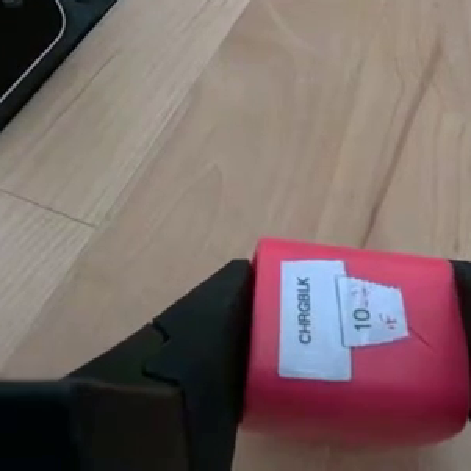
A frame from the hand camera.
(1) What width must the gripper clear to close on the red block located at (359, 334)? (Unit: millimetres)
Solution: I'd put it at 37 millimetres.
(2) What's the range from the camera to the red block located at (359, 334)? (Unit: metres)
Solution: Around 0.084 metres.
